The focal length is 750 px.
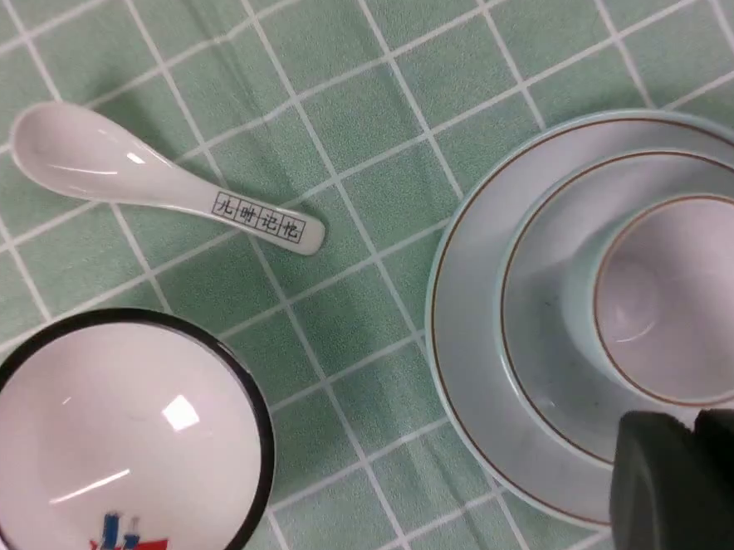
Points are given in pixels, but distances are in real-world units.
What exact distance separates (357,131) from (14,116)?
14.4 centimetres

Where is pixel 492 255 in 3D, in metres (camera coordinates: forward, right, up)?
(0.312, 0.053, 0.008)

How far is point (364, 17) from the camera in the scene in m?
0.323

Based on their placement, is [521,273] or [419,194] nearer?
[521,273]

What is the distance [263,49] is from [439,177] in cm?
9.2

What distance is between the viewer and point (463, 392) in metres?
0.309

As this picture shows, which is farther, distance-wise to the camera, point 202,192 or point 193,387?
point 202,192

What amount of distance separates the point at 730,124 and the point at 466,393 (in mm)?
168

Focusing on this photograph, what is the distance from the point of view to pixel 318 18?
321mm

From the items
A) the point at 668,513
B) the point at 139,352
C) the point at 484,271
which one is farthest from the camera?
the point at 484,271

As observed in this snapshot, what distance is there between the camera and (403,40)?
325 mm

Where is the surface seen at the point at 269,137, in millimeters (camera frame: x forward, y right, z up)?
(323, -42, 59)

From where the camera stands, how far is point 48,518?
0.287m

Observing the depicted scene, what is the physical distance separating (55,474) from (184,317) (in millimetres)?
79

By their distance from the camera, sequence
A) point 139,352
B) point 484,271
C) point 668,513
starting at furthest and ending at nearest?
1. point 484,271
2. point 139,352
3. point 668,513

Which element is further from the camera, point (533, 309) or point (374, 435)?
point (374, 435)

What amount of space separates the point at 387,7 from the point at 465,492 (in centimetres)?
21.4

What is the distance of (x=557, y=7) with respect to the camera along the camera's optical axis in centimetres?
32.6

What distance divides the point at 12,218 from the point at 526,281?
21.6 cm

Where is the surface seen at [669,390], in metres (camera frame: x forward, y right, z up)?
(0.255, 0.104, -0.040)

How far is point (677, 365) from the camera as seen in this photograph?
262 millimetres

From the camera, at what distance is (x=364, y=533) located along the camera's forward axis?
1.073 ft

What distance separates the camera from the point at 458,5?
0.325m
